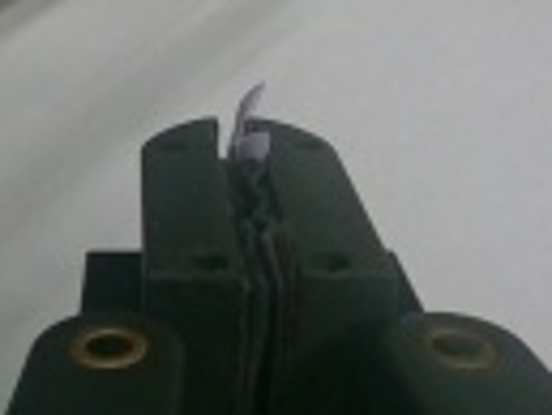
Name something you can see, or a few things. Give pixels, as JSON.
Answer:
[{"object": "tiny pale scrap", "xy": [250, 117]}]

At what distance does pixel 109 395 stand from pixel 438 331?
2.8 centimetres

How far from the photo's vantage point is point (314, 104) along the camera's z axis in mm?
198

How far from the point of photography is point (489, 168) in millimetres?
203

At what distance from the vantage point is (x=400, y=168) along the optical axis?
19.7cm

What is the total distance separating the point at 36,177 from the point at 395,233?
0.07m

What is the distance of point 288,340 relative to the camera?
0.272 ft

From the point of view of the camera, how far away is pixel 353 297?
0.273 feet

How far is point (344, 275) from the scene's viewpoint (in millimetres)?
83

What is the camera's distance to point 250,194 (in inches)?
3.95

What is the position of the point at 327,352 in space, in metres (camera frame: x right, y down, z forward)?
(0.004, 0.013, 0.083)

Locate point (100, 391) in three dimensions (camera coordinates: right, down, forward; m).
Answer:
(-0.013, 0.014, 0.068)

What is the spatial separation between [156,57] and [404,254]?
2.53 inches

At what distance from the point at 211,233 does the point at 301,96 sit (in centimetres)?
11.5

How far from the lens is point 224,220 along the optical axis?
0.295 feet
